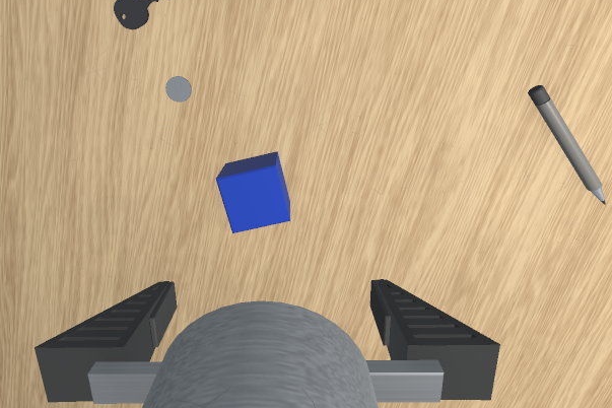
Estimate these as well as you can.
Operator: How far forward until the jaws are level with the coin at <179, 88>? Tell me briefly.
Robot: 142 millimeters from the fingertips.
Operator: How long is a straight line from the fingertips to the point at <339, 194>? Tell me briefly.
Robot: Close to 154 millimeters.
Operator: For alignment with the key at <140, 5>, is a left correction of the hand required?
Robot: yes
